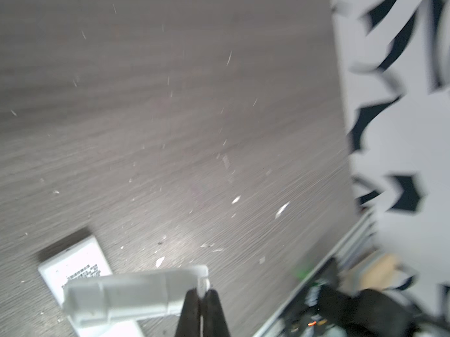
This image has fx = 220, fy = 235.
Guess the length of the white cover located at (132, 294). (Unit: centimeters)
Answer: about 6.3 centimeters
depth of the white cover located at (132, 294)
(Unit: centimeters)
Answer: about 9.3 centimeters
